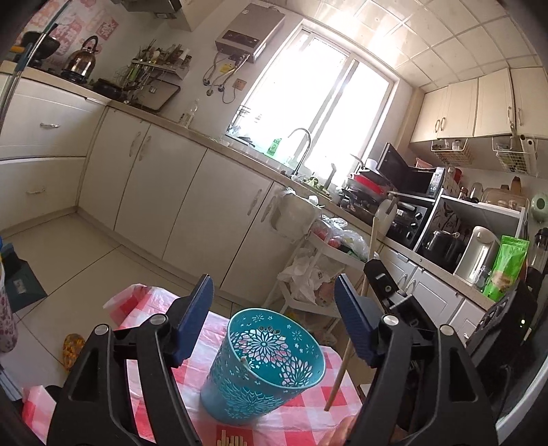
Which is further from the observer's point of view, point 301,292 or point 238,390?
point 301,292

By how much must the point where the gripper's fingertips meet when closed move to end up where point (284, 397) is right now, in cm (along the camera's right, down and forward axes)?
(1.2, 14.7, 3.4)

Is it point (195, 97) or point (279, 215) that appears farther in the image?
point (195, 97)

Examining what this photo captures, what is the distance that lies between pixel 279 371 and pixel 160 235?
1.01 m

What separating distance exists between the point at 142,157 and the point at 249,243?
74.1 cm

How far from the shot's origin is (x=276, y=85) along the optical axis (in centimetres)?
147.8

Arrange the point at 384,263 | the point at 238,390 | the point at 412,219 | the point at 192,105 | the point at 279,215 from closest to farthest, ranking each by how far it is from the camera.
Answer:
the point at 238,390 → the point at 279,215 → the point at 384,263 → the point at 412,219 → the point at 192,105

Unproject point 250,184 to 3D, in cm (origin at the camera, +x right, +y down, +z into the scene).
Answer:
(-10.8, -18.7, 102.4)

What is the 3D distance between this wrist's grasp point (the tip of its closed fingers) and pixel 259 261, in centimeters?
99.7

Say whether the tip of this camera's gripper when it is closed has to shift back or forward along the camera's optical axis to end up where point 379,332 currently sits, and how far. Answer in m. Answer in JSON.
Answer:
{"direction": "back", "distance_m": 0.058}

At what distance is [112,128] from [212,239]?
0.90m

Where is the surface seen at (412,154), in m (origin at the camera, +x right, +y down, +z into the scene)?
(1.260, -0.617, 1.523)

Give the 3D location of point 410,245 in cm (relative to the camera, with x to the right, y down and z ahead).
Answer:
(85.2, 13.7, 109.6)

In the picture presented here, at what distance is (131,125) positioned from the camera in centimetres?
87.5

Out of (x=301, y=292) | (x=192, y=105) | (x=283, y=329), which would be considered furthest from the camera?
(x=192, y=105)

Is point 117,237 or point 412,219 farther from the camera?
point 412,219

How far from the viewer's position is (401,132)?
4.924ft

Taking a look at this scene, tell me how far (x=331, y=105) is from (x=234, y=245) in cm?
140.3

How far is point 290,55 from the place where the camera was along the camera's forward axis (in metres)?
1.42

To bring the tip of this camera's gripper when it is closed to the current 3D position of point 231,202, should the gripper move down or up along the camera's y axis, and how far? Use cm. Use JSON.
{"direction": "up", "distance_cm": 13.4}

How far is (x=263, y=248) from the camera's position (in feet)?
3.59

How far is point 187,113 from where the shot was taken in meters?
1.30

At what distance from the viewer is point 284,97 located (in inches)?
59.51

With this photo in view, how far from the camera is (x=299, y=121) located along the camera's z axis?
156.6 centimetres

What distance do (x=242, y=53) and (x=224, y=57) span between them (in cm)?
17.1

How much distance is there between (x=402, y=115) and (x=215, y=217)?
1852 millimetres

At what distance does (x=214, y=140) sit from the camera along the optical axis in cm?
95.5
